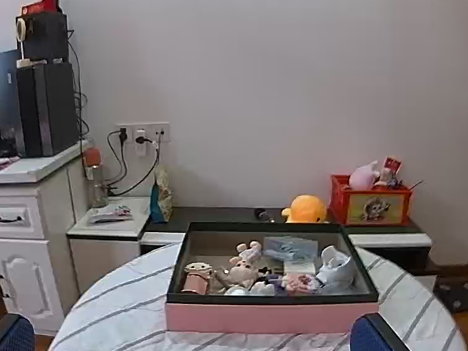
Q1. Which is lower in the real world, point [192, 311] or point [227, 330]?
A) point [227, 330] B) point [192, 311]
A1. A)

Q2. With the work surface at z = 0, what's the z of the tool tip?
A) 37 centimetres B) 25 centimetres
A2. B)

